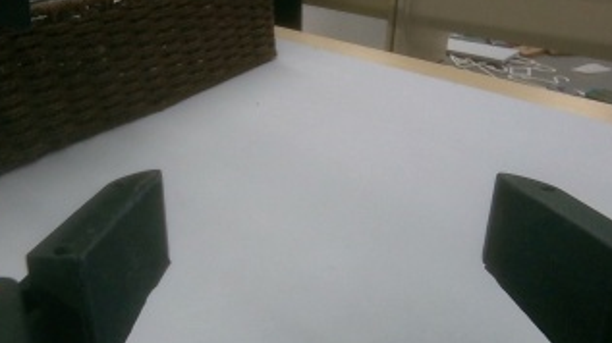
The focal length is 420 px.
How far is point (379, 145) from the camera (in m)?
0.37
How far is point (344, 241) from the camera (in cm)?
27.3
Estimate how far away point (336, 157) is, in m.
0.35
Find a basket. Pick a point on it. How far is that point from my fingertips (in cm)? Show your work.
Where the fingertips would meet: pixel (319, 196), depth: about 11.2 cm
Basket: pixel (130, 47), depth: about 39.0 cm
Ahead = object depth - fingertip depth = 39.0 - 11.2 = 27.8 cm
Right of the fingertips: about -15.4 cm
Down from the fingertips: about -11.9 cm
Distance = sqrt(ahead^2 + right^2 + down^2) = sqrt(27.8^2 + (-15.4)^2 + (-11.9)^2) = 33.9 cm
